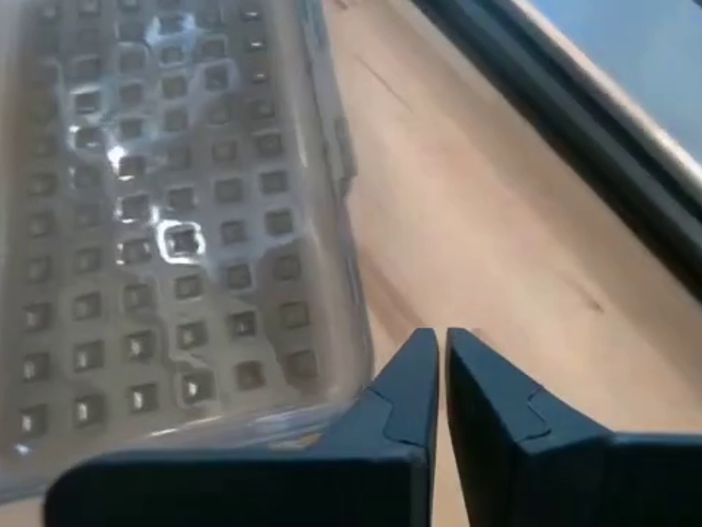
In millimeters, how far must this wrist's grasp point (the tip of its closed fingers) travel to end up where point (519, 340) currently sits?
74

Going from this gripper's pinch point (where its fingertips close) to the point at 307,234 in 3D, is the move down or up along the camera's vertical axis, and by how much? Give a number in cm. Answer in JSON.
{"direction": "up", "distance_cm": 3.0}

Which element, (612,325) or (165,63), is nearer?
(612,325)

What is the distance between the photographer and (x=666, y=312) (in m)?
0.169

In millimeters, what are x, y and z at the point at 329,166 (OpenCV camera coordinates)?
(-8, -39, 190)

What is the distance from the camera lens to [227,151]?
19.3cm

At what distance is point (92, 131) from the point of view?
0.658ft

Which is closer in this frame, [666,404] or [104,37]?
[666,404]

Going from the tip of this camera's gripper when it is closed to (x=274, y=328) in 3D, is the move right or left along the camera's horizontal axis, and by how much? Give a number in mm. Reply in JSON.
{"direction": "left", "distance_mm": 46}

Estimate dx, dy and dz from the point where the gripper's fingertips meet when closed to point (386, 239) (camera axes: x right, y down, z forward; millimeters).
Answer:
(-6, -28, 74)

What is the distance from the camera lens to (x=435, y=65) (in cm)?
20.8

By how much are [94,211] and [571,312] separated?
18.4cm

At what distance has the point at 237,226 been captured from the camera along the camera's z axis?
18.2 cm

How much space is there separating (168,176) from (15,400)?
92 millimetres

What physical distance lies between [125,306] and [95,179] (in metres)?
0.055

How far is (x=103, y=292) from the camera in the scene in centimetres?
17.6

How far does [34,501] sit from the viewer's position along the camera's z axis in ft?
0.499

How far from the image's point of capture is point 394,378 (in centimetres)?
7.8

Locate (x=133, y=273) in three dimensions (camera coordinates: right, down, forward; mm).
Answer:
(-78, 3, 178)

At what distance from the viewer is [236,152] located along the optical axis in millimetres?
192

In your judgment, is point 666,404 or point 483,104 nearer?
point 666,404

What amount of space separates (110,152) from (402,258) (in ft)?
0.406

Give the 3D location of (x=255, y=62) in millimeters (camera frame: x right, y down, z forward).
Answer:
(-40, -86, 206)

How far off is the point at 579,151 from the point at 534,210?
3.0cm

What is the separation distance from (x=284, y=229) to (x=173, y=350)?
2.25 inches
